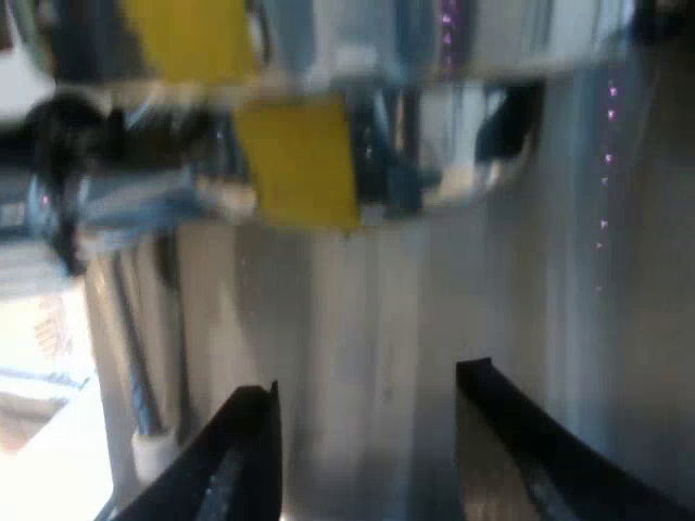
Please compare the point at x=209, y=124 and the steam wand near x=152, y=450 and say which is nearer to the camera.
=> point at x=209, y=124
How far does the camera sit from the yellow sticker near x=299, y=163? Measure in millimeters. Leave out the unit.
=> 89
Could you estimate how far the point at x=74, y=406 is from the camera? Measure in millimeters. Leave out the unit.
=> 288
